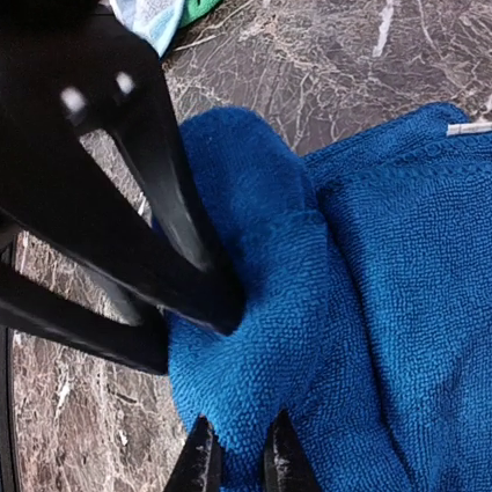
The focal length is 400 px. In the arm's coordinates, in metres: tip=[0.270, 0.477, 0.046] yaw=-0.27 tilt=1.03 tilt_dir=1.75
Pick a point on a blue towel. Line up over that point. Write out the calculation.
Blue towel: at (430, 274)
Spot straight below the gripper: (241, 428)
Gap right in the picture: about 0.048 m
Gap up in the picture: about 0.037 m
Picture right, in the arm's axes = (cos(yaw), sin(yaw)) = (cos(-0.27), sin(-0.27)) = (0.964, -0.267)
Picture up, in the arm's axes = (-sin(yaw), cos(yaw)) = (0.267, 0.964)
Move = gap right * picture right + gap up * picture up = 0.048 * (0.964, -0.267) + 0.037 * (0.267, 0.964) = (0.056, 0.023) m
Target = tip + move = (0.270, 0.477) + (0.056, 0.023) = (0.326, 0.500) m
Distance to move = sqrt(0.056^2 + 0.023^2) = 0.061 m
Lined up before moving (within 0.02 m)? 0.061 >= 0.02, so no
